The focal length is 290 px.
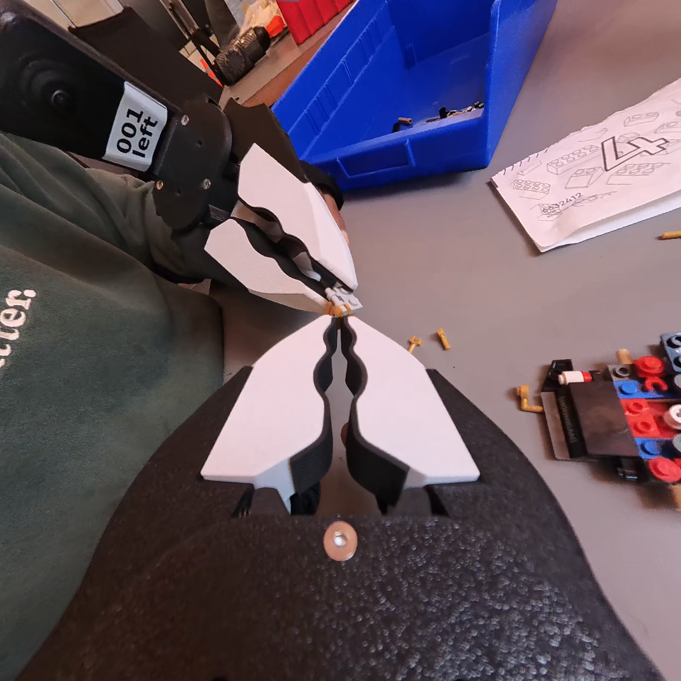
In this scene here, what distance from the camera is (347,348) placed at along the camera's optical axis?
0.12 meters

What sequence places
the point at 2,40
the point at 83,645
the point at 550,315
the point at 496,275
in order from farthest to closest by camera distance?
the point at 496,275
the point at 550,315
the point at 2,40
the point at 83,645

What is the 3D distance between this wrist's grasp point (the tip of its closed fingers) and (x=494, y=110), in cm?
21.4

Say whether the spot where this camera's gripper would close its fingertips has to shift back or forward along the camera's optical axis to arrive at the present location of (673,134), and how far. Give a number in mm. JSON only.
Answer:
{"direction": "forward", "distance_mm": 32}

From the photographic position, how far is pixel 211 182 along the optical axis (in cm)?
16.0

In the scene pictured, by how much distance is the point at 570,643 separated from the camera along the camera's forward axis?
3.9 centimetres

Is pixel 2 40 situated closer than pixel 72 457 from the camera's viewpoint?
Yes

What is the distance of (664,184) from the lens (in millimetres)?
161

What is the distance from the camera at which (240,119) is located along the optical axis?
6.04 inches

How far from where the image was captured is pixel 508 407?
15.3cm

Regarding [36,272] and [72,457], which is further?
[36,272]

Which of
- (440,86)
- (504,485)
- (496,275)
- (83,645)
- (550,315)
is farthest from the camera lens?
(440,86)

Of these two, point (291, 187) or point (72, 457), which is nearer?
point (291, 187)

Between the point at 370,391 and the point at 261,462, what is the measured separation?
36mm

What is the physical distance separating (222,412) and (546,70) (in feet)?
1.36

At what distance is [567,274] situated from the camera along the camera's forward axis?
17.3 cm

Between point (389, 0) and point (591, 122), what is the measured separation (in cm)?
34.4

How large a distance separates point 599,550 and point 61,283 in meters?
0.35

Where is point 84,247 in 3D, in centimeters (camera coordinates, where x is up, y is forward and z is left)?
(8.1, 24.8, 22.2)

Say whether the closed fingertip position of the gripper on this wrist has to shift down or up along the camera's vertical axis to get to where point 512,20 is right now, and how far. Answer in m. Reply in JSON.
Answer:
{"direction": "up", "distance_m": 0.211}

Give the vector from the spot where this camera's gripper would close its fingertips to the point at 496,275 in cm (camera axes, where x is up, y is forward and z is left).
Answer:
(3.6, 5.0, -10.6)

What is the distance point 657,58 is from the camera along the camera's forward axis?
221 mm

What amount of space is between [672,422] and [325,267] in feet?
0.51

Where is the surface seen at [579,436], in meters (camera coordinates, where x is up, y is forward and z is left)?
(-0.042, 0.124, -0.104)

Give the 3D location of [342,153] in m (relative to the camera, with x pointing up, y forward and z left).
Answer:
(0.184, 0.281, -0.002)

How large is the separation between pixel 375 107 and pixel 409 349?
0.38 m

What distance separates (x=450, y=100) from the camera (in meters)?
0.33
